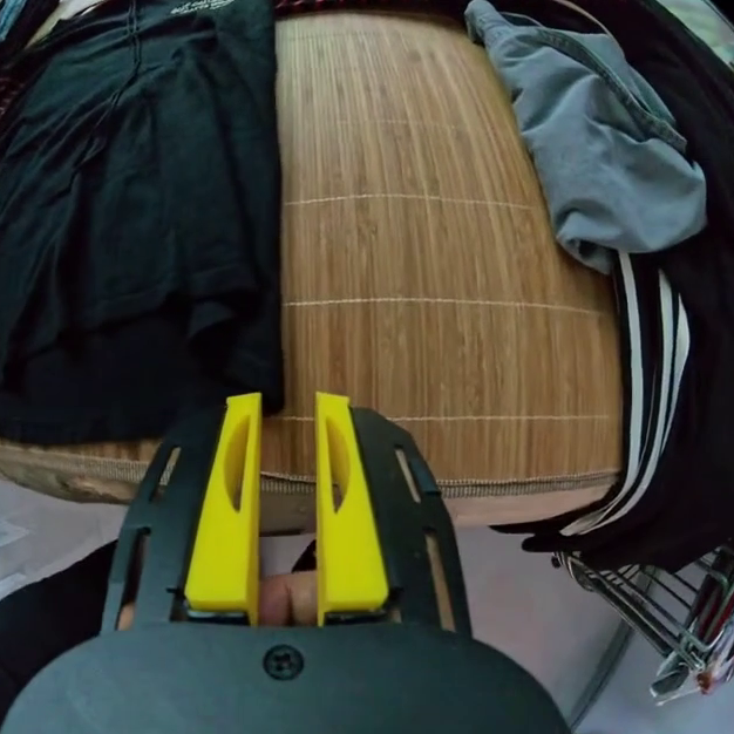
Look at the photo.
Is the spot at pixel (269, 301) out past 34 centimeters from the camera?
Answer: No
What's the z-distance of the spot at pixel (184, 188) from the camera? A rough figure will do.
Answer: 17 centimeters
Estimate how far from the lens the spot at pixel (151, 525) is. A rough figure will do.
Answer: 6 centimeters
